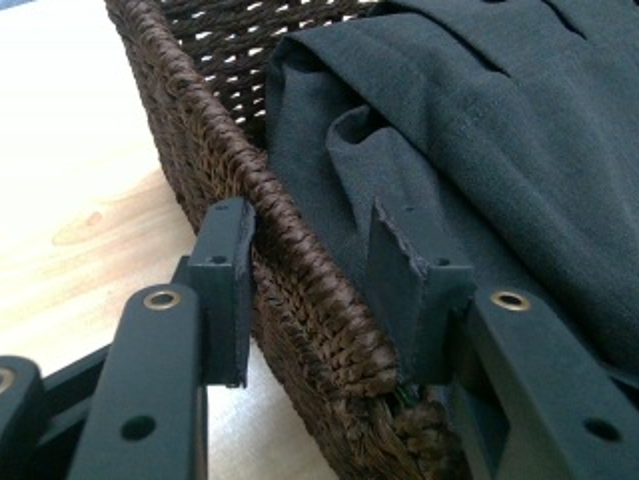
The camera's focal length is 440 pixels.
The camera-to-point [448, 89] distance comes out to 18.1 centimetres.
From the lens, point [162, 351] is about 6.1 centimetres away.
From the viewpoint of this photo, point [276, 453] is 18.0 centimetres away.
